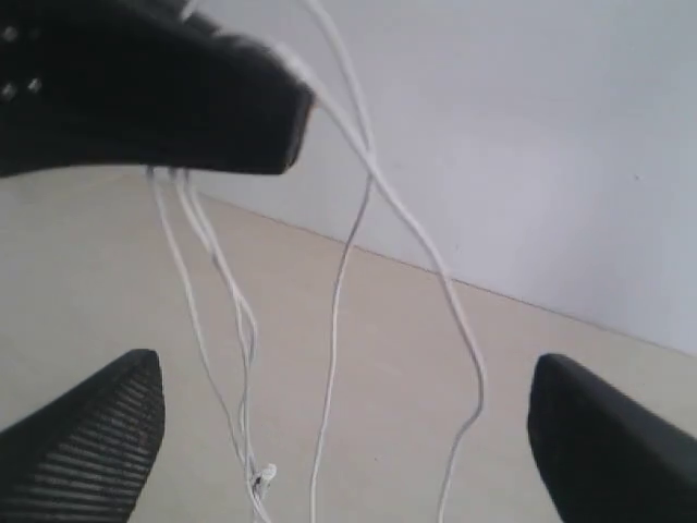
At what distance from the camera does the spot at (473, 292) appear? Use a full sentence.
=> The distance between the lens and the spot at (473, 292) is 0.595 m.
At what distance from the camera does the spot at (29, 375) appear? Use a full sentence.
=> The distance between the lens and the spot at (29, 375) is 0.515 m.
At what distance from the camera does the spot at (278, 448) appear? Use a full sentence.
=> The distance between the lens and the spot at (278, 448) is 0.433 m.
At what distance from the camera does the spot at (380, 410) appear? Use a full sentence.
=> The distance between the lens and the spot at (380, 410) is 0.460 m.
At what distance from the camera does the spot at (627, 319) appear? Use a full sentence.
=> The distance between the lens and the spot at (627, 319) is 0.519 m.
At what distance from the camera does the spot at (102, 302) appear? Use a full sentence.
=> The distance between the lens and the spot at (102, 302) is 0.607 m.
